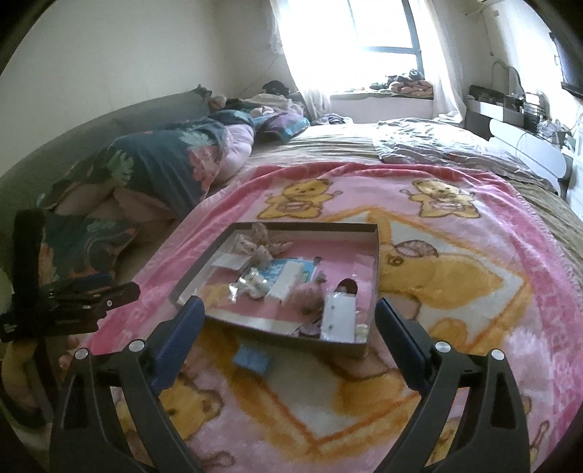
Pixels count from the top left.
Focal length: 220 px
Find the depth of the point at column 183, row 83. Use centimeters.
about 163 centimeters

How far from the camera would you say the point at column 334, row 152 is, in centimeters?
about 90 centimeters

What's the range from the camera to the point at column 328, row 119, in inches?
about 86 inches

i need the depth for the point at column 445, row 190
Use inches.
about 19 inches

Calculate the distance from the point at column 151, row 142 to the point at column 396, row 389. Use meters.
about 0.72 meters

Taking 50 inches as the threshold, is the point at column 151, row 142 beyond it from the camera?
no

